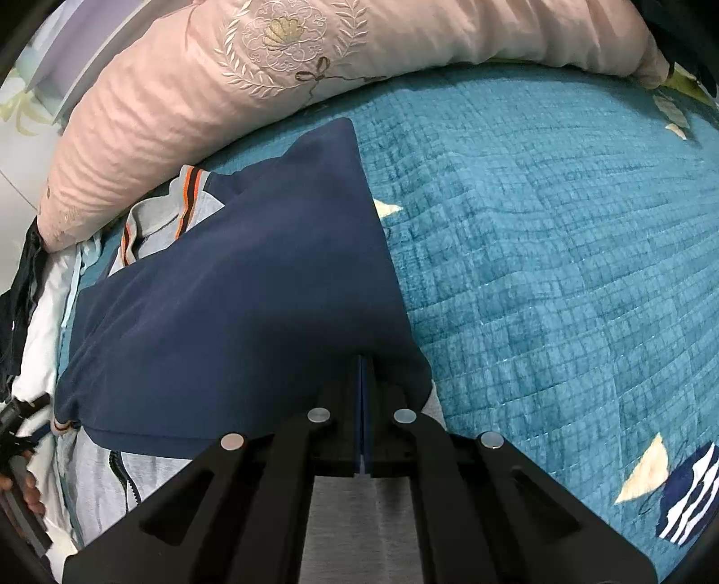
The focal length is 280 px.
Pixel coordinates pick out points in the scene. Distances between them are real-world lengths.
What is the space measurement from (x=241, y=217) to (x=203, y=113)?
13.3 centimetres

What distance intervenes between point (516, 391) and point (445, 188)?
114 millimetres

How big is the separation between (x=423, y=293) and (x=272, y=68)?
0.213m

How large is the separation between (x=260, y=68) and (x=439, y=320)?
0.770 ft

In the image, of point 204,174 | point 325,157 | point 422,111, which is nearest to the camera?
point 325,157

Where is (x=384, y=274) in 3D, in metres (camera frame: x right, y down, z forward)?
(0.012, -0.009, 0.128)

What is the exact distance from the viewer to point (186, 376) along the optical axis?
0.136m

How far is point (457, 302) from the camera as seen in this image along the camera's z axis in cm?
11.9

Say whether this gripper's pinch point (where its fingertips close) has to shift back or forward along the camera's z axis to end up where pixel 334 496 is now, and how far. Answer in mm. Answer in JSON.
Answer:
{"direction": "back", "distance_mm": 32}

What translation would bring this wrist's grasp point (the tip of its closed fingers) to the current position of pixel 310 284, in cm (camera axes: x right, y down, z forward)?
(-2.5, -4.1, 0.5)

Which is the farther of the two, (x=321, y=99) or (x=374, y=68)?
(x=321, y=99)

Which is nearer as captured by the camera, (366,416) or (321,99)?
(366,416)

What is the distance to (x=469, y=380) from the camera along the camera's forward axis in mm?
104

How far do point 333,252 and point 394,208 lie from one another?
4.7 centimetres

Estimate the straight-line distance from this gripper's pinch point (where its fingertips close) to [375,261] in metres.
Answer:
0.052

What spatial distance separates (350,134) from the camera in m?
0.159

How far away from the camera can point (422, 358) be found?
0.113 meters

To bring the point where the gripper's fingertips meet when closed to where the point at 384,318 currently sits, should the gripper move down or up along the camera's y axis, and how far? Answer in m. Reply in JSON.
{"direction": "up", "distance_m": 0.026}

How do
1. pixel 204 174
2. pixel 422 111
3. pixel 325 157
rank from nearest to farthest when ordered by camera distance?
pixel 325 157 → pixel 422 111 → pixel 204 174

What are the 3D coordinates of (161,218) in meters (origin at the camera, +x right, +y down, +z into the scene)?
(-0.222, -0.084, 0.248)

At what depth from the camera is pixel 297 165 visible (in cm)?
16.5

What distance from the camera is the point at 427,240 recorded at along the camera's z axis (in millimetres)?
137

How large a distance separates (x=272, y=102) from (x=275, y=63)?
4.1 centimetres

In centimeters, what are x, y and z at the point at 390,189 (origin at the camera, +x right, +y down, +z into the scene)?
(1.9, -6.3, 16.1)

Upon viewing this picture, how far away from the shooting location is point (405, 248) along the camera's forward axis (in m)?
0.140

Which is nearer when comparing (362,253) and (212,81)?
(362,253)

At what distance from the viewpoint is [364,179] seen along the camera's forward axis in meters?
0.147
